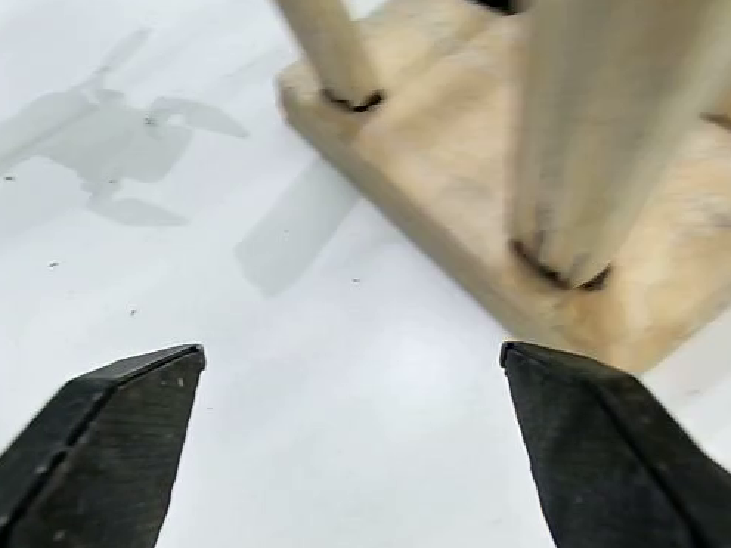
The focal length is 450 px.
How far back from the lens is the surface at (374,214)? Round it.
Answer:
~23 centimetres
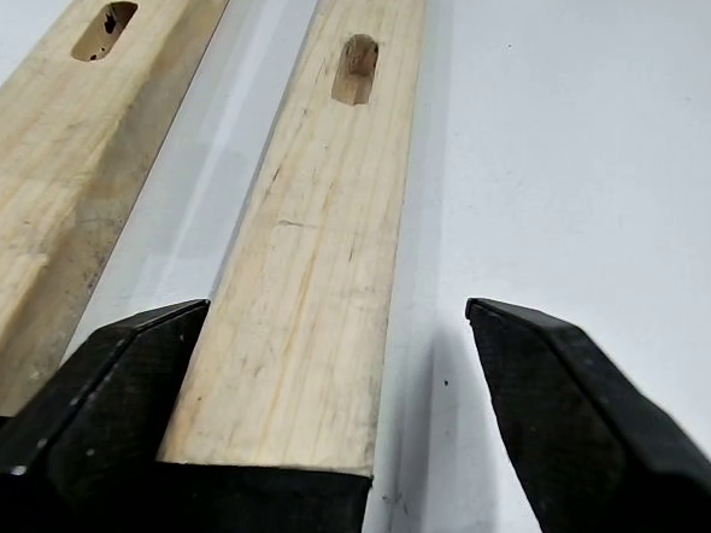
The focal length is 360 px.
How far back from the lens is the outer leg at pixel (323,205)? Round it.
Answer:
~9 centimetres
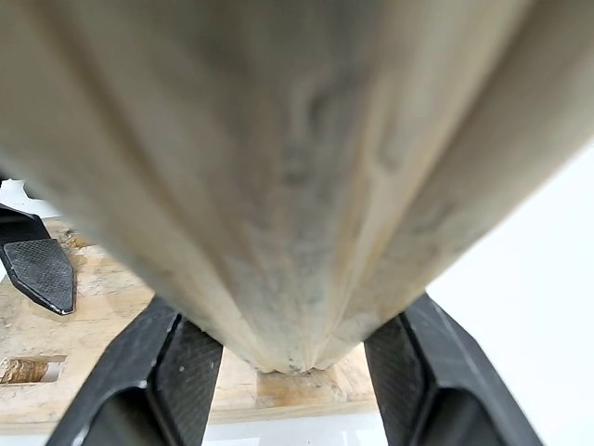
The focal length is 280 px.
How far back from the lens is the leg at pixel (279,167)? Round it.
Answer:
~4 centimetres
